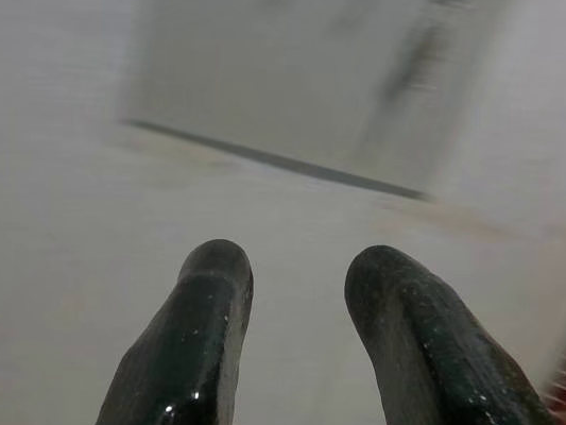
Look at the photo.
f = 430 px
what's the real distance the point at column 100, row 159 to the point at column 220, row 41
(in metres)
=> roughly 0.155 m
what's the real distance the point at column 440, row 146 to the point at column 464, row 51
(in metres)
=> roughly 0.090 m
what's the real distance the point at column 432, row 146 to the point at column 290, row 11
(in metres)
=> roughly 0.191 m
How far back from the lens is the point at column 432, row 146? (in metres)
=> roughly 0.441 m
